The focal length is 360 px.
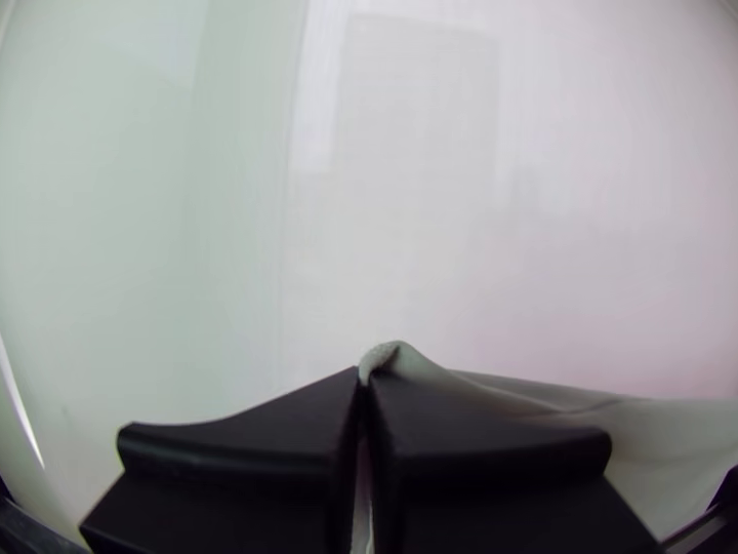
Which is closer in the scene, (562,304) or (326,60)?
(326,60)

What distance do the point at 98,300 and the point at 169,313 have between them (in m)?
0.125

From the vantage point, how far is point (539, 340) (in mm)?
426

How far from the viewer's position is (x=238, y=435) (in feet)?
0.147

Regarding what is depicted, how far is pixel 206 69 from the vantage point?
1.088ft

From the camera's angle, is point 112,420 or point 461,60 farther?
point 112,420

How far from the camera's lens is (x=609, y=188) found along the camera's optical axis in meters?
0.383

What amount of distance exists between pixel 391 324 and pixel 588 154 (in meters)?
0.336

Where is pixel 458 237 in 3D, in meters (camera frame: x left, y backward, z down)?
(-0.101, -0.391, -0.045)

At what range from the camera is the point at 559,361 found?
1.429 ft

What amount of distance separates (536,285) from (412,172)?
20.7 cm

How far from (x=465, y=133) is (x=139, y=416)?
59.5cm

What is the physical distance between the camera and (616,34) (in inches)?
12.74

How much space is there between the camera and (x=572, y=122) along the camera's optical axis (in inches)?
14.24

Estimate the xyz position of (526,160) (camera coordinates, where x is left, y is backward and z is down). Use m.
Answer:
(-0.185, -0.373, -0.137)

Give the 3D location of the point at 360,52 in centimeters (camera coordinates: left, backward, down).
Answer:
(0.9, -33.7, -24.9)

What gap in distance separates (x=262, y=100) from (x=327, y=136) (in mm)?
87

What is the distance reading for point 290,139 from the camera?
1.173ft

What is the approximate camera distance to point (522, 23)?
32.7 centimetres

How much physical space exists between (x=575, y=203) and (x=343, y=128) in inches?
11.64
